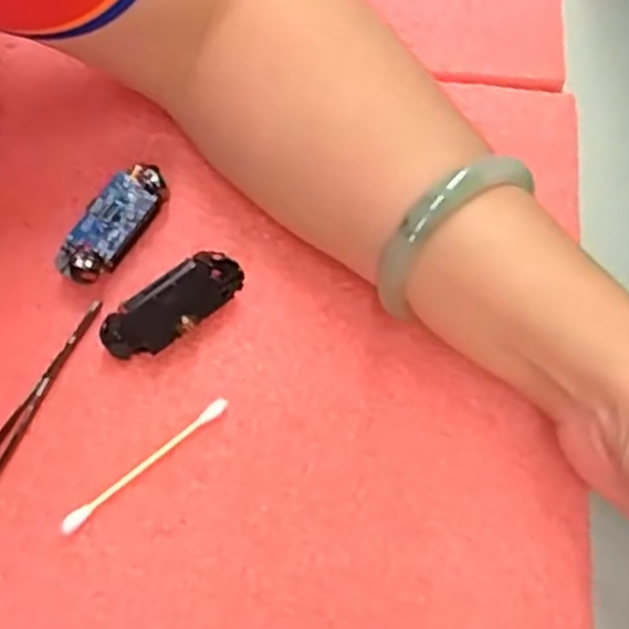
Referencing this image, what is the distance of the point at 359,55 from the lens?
0.869ft

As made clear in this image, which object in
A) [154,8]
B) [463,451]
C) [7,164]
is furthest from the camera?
[7,164]

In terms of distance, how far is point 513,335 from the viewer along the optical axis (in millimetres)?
255

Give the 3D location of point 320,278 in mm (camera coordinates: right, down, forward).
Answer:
(2, -16, 309)

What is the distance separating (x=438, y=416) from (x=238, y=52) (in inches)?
6.11

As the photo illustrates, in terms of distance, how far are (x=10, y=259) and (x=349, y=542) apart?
175 mm

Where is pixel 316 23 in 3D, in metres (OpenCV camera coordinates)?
(0.001, -0.103, 0.262)

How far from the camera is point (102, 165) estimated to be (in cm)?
32.4

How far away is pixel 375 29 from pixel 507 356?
12.8cm

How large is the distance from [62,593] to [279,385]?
4.18 inches

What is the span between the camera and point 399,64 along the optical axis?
10.59 inches

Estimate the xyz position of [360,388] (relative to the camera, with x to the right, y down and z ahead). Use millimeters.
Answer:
(18, 28, 296)

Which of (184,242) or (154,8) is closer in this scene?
(154,8)

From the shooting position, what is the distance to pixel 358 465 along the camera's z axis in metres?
0.287

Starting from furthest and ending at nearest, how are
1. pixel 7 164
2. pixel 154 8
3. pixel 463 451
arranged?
pixel 7 164 > pixel 463 451 > pixel 154 8

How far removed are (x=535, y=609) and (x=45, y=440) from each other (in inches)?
7.41

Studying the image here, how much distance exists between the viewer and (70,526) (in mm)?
274

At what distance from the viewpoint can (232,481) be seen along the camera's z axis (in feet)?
0.932

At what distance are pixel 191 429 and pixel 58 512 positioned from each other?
56 millimetres

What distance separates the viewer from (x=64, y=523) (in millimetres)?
274

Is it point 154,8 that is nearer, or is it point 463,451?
point 154,8

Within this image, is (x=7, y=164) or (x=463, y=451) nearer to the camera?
(x=463, y=451)

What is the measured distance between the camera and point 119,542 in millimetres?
276
